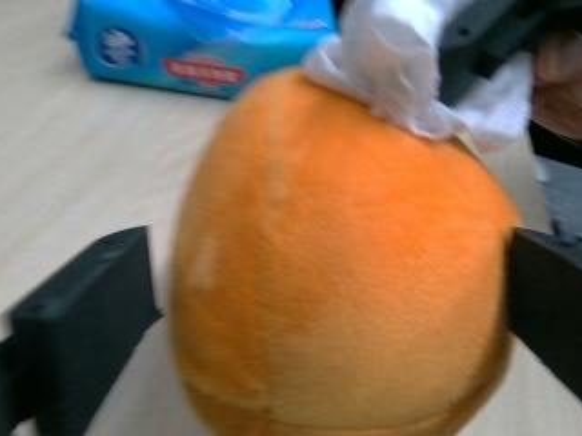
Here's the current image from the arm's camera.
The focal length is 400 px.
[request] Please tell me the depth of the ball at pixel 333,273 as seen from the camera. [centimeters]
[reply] Around 8 cm.
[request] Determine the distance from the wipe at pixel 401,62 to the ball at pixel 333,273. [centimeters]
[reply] About 5 cm apart.
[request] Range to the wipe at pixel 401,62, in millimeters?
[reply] It's roughly 86 mm from the lens.
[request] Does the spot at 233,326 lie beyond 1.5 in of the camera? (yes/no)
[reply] Yes.
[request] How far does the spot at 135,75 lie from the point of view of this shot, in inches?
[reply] Roughly 12 in from the viewpoint.
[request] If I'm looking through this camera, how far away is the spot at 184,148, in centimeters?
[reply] 27 cm.
